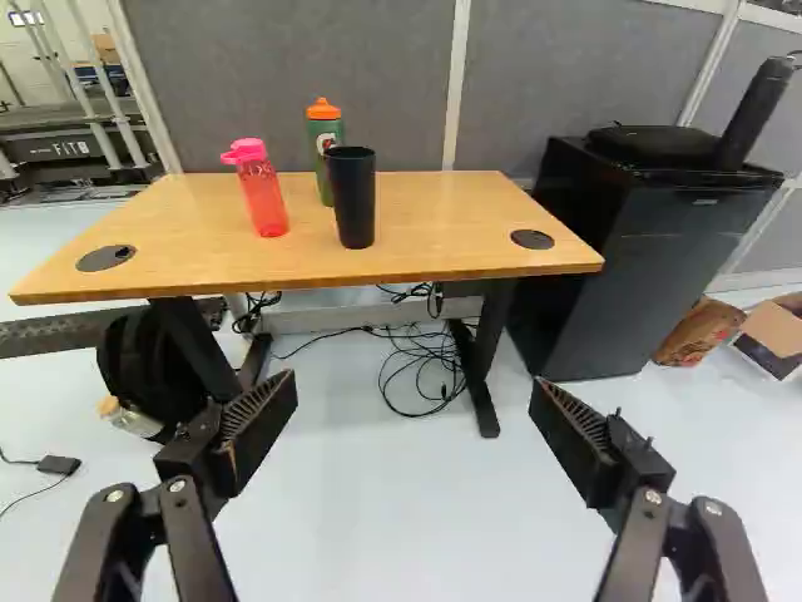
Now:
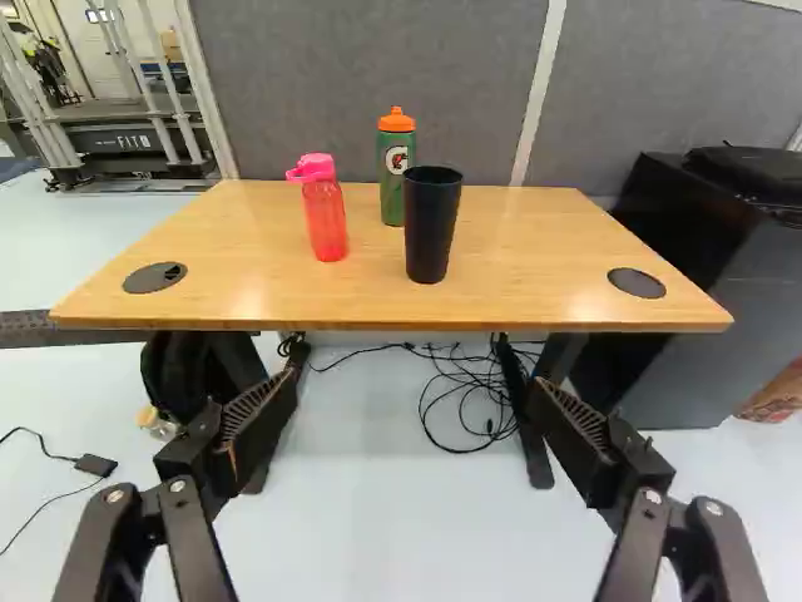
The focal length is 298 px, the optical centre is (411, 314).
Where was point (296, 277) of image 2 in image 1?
[240, 251]
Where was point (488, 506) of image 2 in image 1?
[443, 456]
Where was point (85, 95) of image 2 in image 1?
[13, 103]
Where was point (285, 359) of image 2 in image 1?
[246, 350]
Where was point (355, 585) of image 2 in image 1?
[324, 537]
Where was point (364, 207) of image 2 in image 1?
[303, 193]
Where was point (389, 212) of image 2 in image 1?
[325, 194]
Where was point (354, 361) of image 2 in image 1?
[315, 346]
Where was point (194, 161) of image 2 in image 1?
[137, 164]
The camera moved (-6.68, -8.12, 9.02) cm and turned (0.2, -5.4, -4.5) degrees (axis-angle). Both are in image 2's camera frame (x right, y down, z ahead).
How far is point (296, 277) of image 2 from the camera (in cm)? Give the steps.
Match in image 1: (240, 251)
Lens distortion: small
Without the rotation = (240, 251) rotated by (-0.2, 5.4, 4.5) degrees = (281, 243)
Disparity in y = 243 − 277 = -34 px
Pixels from centre = 243 − 314 = -71 px
Depth = (focal length × move down − pixels from centre × move ahead) / disparity = (298 × (-8.12) − (-71) × 9.02) / (-34) = (-2419.76 − (-640.42)) / (-34) = -1779.34 / (-34) = 52.3 cm
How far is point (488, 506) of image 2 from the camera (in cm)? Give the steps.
Match in image 1: (443, 456)
Lens distortion: small
Without the rotation = (443, 456) rotated by (-0.2, 5.4, 4.5) degrees = (460, 462)
Disparity in y = 462 − 506 = -44 px
Pixels from centre = 462 − 314 = 148 px
Depth = (focal length × move down − pixels from centre × move ahead) / disparity = (298 × (-8.12) − 148 × 9.02) / (-44) = (-2419.76 − 1334.96) / (-44) = -3754.72 / (-44) = 85.3 cm
